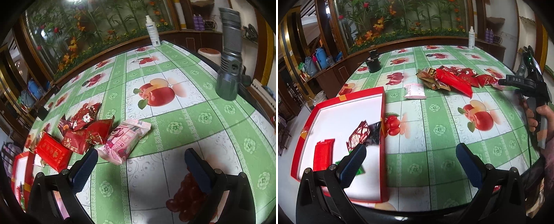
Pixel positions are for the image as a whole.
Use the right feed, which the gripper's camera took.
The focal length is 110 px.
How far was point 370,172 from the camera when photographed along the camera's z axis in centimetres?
14.7

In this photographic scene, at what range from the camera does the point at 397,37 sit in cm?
111.1

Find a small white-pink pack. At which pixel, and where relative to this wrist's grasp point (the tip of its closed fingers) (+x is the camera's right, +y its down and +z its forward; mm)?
[415,92], offset (11, -85, 123)

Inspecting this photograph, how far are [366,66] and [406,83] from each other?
355 mm

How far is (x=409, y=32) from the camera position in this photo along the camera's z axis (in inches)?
42.18

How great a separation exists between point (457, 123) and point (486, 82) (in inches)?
7.34

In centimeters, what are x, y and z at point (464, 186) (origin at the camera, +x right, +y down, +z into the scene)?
(8.0, 10.9, 11.6)

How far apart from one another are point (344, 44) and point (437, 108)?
1.565 metres

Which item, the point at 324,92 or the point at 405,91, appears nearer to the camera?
the point at 405,91

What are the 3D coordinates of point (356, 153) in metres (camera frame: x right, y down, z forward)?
(-0.051, 0.038, 0.086)

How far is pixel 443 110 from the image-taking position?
0.224 m

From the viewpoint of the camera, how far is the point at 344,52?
3.540ft

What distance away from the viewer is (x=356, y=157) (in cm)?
8.6

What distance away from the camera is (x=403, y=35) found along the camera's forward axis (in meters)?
1.100

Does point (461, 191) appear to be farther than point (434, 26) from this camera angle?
No

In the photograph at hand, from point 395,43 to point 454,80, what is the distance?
119.3cm

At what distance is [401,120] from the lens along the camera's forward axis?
0.222 m

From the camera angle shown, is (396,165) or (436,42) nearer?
(396,165)
